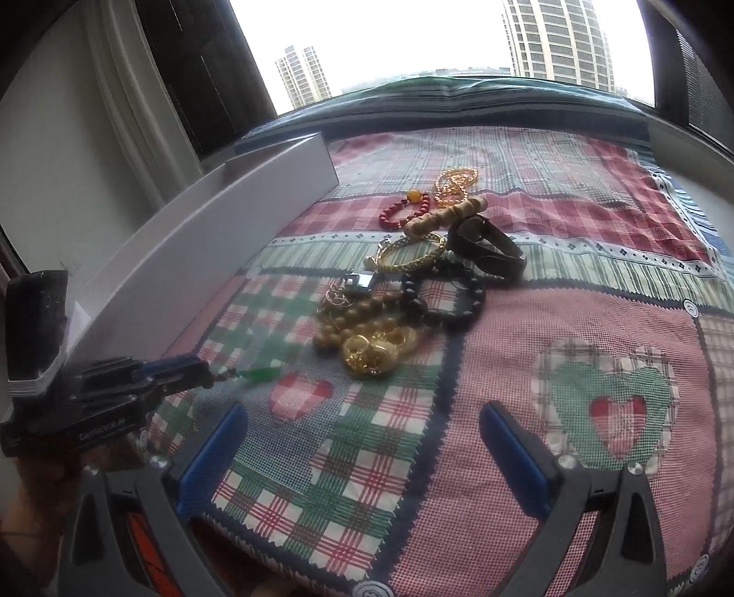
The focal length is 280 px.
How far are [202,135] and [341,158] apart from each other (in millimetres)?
843

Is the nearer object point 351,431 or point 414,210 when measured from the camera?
point 351,431

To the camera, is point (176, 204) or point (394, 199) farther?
point (176, 204)

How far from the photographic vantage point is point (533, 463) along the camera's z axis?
64mm

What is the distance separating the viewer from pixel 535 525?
0.094 meters

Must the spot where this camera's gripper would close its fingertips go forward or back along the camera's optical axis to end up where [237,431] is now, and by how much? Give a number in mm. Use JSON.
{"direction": "back", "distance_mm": 34}

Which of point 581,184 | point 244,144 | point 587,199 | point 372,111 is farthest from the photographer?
point 244,144

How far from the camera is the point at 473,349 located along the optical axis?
17.6 cm

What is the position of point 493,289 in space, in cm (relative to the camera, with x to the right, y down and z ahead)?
(10.3, -2.2, 20.5)

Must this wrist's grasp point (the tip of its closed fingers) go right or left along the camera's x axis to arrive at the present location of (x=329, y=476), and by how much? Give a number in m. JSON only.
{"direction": "left", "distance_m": 0.020}

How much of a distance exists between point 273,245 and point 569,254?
344mm

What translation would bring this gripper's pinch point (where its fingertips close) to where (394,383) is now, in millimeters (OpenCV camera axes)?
(20, 6, 49)

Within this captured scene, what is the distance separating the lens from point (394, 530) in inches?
4.60

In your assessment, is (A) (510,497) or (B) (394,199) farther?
(B) (394,199)

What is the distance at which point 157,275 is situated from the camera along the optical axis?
0.245 m

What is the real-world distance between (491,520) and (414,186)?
37.9 centimetres

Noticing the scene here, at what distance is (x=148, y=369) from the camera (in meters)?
0.163

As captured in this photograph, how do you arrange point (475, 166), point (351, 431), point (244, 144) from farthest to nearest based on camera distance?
point (244, 144)
point (475, 166)
point (351, 431)

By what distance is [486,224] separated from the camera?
0.740ft

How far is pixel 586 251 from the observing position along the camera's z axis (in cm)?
19.8

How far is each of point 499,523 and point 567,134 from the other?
65.4cm

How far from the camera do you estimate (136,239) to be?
38.6cm

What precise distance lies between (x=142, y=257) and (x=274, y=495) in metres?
0.502

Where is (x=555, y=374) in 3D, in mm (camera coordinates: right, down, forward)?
(122, 36, 145)

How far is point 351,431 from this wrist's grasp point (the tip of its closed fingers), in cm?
4.7

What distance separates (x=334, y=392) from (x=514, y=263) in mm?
168

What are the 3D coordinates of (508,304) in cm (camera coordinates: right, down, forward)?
(10.9, -0.9, 19.0)
